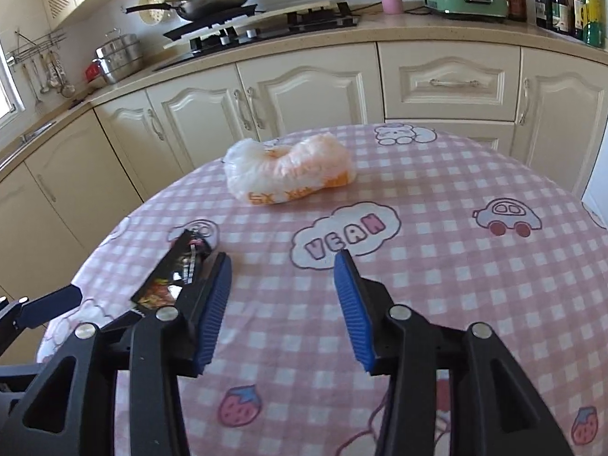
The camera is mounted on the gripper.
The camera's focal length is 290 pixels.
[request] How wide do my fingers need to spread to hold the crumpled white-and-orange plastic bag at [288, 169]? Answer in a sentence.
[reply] To fit around the crumpled white-and-orange plastic bag at [288, 169], the fingers should spread 6 centimetres.
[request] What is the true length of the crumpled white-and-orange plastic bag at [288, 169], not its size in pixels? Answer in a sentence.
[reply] The length of the crumpled white-and-orange plastic bag at [288, 169] is about 13 centimetres.
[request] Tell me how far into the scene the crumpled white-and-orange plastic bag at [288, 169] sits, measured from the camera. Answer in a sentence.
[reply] The depth of the crumpled white-and-orange plastic bag at [288, 169] is 26 centimetres.
